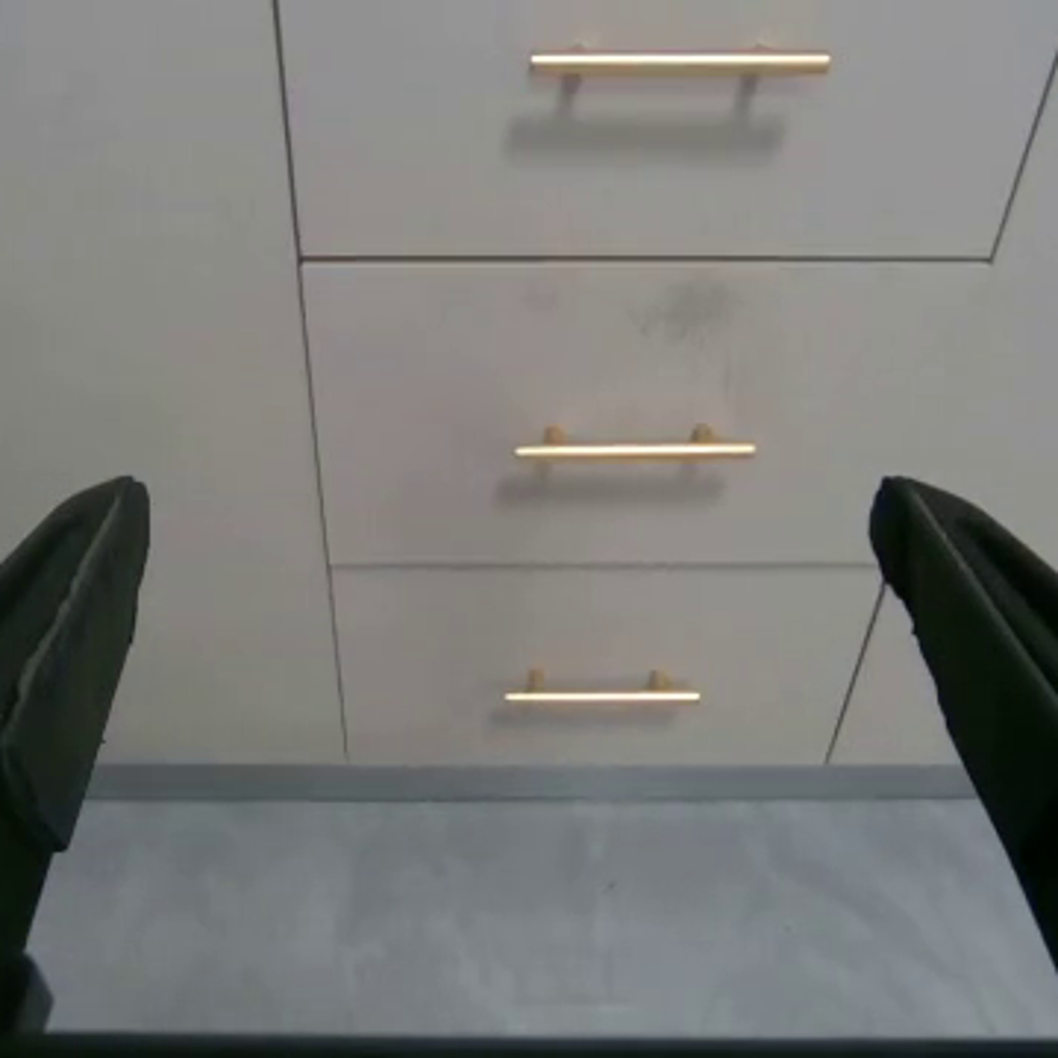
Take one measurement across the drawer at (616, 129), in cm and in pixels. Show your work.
Real span ≈ 40.5 cm
Endpoints: (292, 129), (1030, 129)
Span in the image = 1030 - 292 = 738 px
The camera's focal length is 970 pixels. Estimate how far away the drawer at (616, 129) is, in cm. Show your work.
Depth = focal length × real span / span in the image = 970 × 40.5 / 738 = 53.2 cm
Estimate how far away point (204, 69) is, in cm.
50.5
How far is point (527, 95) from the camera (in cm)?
51.3
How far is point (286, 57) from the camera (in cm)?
50.2
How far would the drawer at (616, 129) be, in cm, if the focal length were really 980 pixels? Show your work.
Depth = focal length × real span / span in the image = 980 × 40.5 / 738 = 53.8 cm
